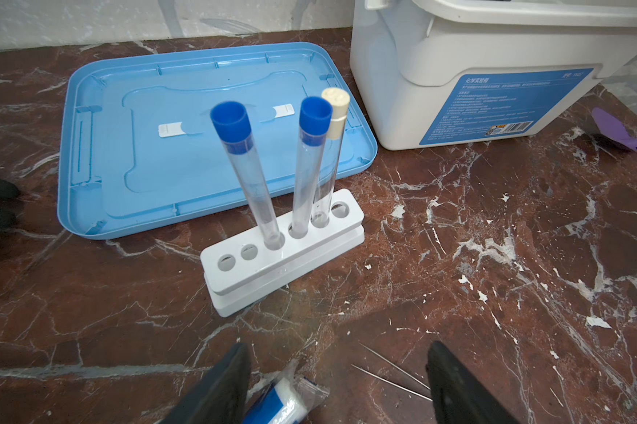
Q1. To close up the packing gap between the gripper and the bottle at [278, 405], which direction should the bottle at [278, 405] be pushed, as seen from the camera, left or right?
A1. right

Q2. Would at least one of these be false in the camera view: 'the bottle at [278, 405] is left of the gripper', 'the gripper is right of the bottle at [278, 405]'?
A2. no

